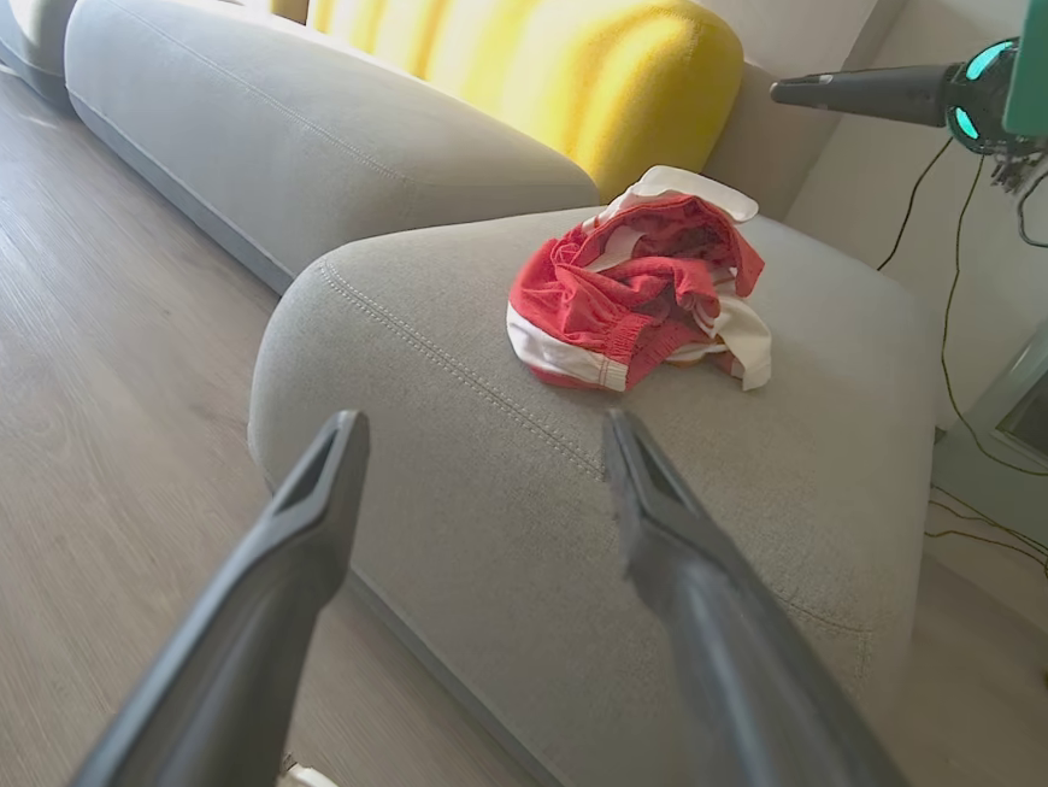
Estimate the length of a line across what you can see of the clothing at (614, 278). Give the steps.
True span ≈ 18.7 cm
Edge pixels: (515, 280), (757, 277)
Apparent span = √((757 − 515)² + (280 − 277)²) = 242 px
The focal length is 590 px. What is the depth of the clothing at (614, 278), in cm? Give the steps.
Distance = focal length × true span / apparent span = 590 × 18.7 / 242 = 45.6 cm
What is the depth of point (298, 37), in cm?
113.8
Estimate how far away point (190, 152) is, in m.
0.992
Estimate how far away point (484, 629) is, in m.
0.421
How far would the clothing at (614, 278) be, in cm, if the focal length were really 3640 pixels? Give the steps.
Distance = focal length × true span / apparent span = 3640 × 18.7 / 242 = 281.3 cm
